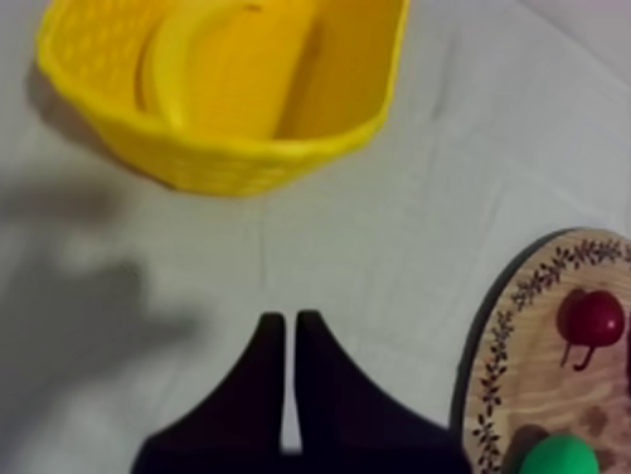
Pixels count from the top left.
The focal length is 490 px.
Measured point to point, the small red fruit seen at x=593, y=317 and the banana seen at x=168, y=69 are 387 millimeters apart.
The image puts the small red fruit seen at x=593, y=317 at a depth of 354 millimeters.
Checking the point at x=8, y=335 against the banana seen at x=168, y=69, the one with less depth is the point at x=8, y=335.
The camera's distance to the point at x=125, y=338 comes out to 292 millimeters.
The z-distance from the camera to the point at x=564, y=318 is 384 millimeters.
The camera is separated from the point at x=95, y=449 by 267 millimeters.
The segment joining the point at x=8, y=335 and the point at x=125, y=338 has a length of 82 millimeters.
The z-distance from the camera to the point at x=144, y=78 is 322 millimeters.
